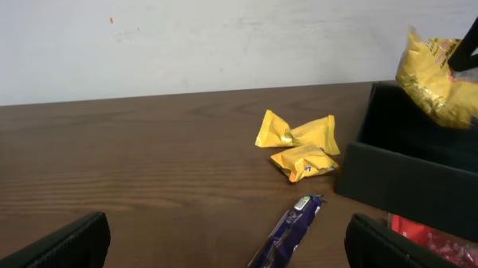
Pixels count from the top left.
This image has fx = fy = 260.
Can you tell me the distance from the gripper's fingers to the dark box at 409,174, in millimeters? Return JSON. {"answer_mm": 232}
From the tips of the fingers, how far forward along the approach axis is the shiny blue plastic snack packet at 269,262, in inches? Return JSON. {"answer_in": 3.0}
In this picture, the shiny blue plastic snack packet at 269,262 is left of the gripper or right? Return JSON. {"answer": "right"}
